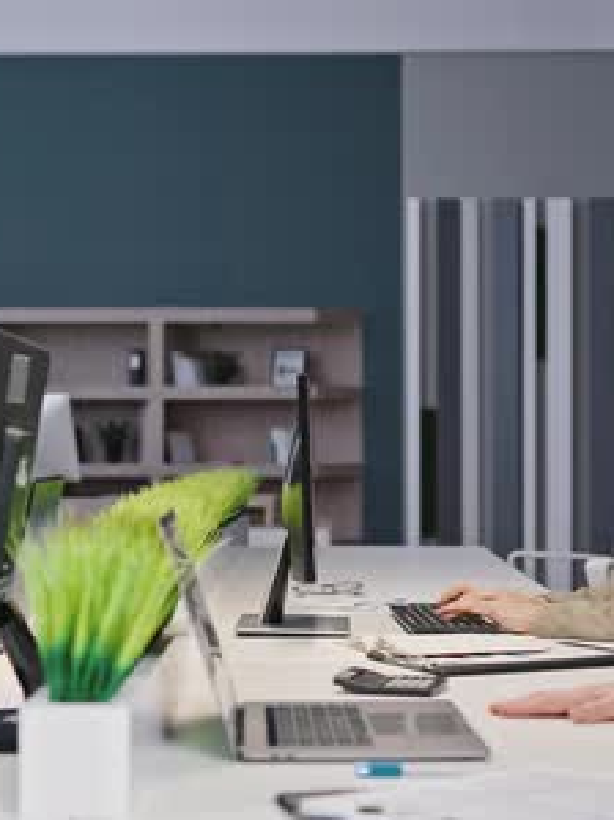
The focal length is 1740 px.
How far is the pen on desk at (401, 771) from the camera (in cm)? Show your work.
Edge pixels: (353, 771), (462, 771)
Real size ≈ 10.5 cm
Size in the image = 462 − 353 = 109 px
Depth = focal length × real size ÷ size in the image = 1740 × 10.5 ÷ 109 = 167.6 cm
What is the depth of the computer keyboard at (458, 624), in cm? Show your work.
Edge pixels: (396, 624), (496, 624)
Real size ≈ 17.1 cm
Size in the image = 496 − 396 = 100 px
Depth = focal length × real size ÷ size in the image = 1740 × 17.1 ÷ 100 = 297.5 cm
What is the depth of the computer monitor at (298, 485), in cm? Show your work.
Edge pixels: (296, 375), (303, 583)
Real size ≈ 39.1 cm
Size in the image = √((303 − 296)² + (583 − 375)²) = 208 px
Depth = focal length × real size ÷ size in the image = 1740 × 39.1 ÷ 208 = 327.1 cm
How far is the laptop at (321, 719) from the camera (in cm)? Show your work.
Edge pixels: (159, 531), (489, 754)
Real size ≈ 41.8 cm
Size in the image = √((489 − 159)² + (754 − 531)²) = 398 px
Depth = focal length × real size ÷ size in the image = 1740 × 41.8 ÷ 398 = 182.7 cm
